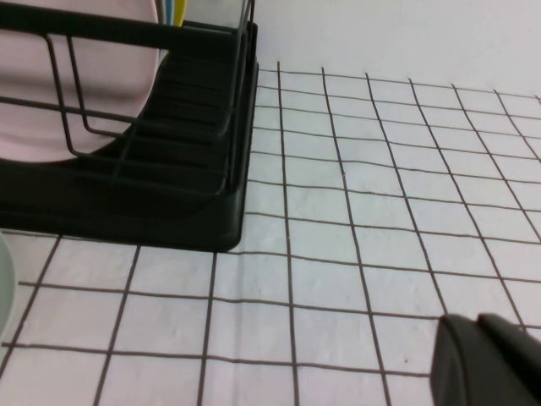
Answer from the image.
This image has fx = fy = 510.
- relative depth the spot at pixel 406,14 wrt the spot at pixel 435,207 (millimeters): 138
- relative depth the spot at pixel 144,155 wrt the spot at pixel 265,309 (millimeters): 64
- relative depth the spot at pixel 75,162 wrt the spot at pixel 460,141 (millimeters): -171
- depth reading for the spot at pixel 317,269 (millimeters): 367
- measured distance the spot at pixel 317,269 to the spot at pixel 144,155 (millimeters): 159
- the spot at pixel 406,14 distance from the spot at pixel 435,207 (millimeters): 259
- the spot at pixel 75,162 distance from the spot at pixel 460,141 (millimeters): 382
